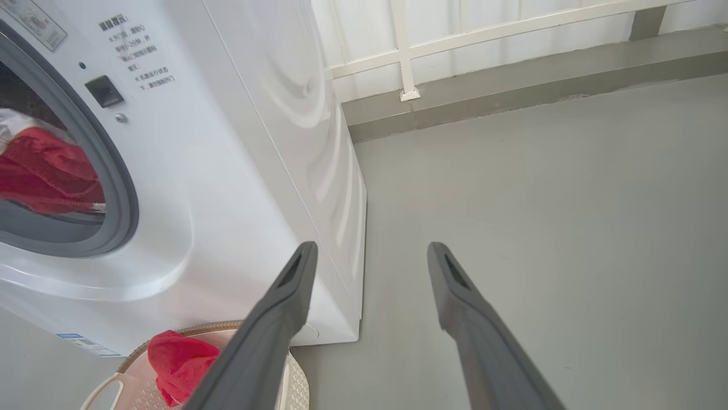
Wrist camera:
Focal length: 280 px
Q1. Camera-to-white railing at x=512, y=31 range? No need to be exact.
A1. The white railing at x=512, y=31 is at a depth of 103 cm.

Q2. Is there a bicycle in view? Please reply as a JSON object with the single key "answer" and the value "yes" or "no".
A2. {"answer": "no"}

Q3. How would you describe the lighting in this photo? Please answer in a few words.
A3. Bright and fairly even

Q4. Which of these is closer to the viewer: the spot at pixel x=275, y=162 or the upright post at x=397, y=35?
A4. Of the spot at pixel x=275, y=162 and the upright post at x=397, y=35, nearest the camera position is the spot at pixel x=275, y=162.

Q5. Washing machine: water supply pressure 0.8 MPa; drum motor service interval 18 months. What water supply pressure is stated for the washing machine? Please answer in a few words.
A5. 0.8 MPa

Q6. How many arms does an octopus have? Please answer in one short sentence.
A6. An octopus has eight arms.

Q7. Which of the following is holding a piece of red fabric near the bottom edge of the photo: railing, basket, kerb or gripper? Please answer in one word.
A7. Basket

